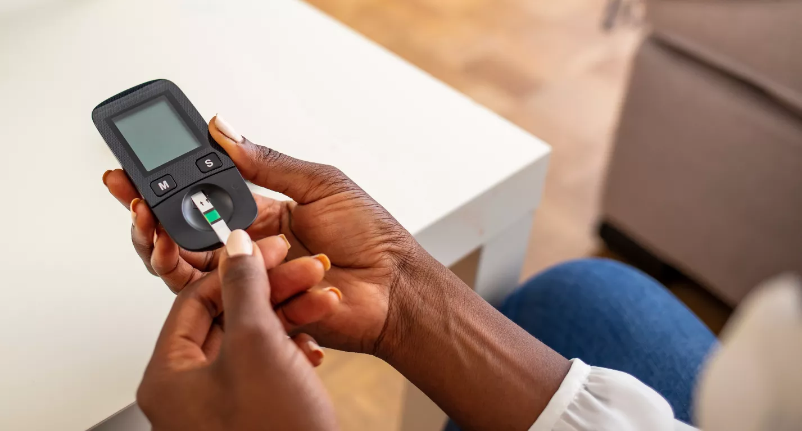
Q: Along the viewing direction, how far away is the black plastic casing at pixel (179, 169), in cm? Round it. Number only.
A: 58
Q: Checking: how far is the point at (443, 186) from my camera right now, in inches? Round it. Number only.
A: 25
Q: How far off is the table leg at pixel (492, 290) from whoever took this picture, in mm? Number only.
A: 751
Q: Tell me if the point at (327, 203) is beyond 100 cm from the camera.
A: no
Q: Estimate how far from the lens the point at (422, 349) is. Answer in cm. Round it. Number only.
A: 59
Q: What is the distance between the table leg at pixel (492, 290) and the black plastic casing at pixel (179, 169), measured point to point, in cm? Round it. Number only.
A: 26
